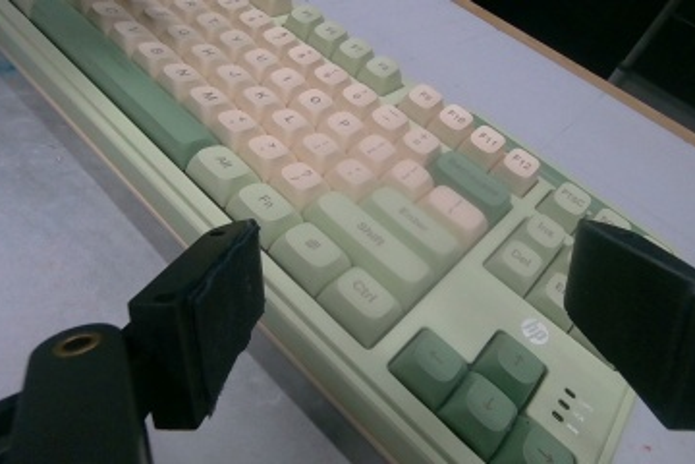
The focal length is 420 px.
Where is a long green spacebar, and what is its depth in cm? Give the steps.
Position in the image: (166, 122)
Opposite edges: (104, 93), (133, 64)
Apparent span = √((133 − 104)² + (93 − 64)²) = 41 px
Physical span ≈ 1.6 cm
Distance from the camera = focal length × physical span / apparent span = 420 × 1.6 / 41 = 16.4 cm
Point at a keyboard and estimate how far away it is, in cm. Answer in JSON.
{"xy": [236, 101], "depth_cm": 18.0}
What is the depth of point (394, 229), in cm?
15.4
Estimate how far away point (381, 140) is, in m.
0.18
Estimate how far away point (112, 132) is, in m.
0.16
